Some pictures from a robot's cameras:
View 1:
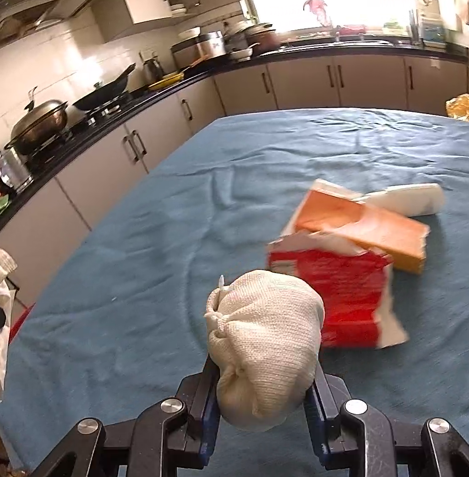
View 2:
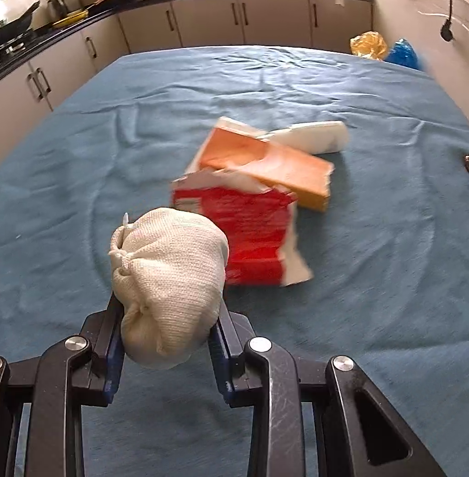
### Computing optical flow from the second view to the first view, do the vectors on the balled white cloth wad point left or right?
right

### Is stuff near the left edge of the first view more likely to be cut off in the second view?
yes

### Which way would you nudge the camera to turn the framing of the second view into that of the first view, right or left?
left

